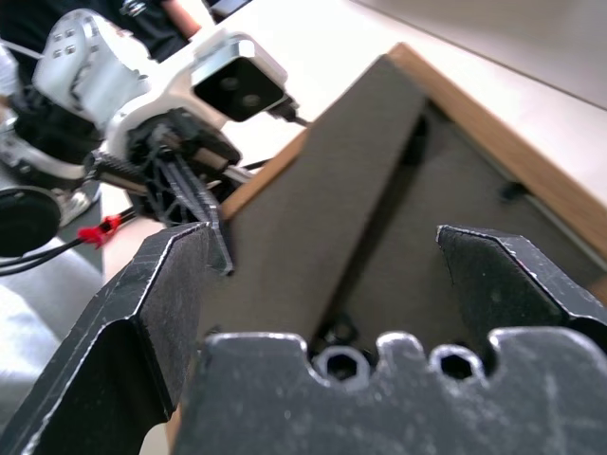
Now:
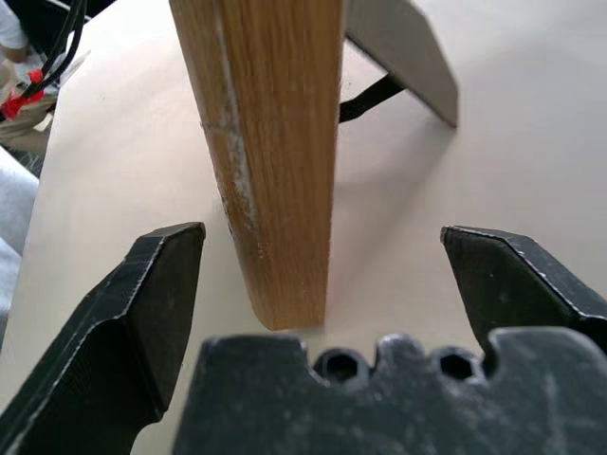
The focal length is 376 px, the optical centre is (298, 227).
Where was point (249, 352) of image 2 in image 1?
on the gripper
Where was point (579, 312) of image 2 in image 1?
on the gripper
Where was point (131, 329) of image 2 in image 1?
on the gripper
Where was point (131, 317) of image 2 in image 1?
on the gripper
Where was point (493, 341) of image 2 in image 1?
on the gripper
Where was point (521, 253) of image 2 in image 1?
on the gripper
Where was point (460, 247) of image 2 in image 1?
on the gripper
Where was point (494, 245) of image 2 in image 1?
on the gripper
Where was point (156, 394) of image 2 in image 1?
on the gripper
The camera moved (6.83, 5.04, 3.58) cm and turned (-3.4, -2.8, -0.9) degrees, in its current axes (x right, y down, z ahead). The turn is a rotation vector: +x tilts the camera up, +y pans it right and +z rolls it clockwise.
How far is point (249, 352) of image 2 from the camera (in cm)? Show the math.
In image 1: it moves with the camera, so can't triangulate
Estimated depth ≈ 5.3 cm
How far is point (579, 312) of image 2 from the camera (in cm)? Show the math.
In image 1: it moves with the camera, so can't triangulate
Estimated depth ≈ 5.8 cm
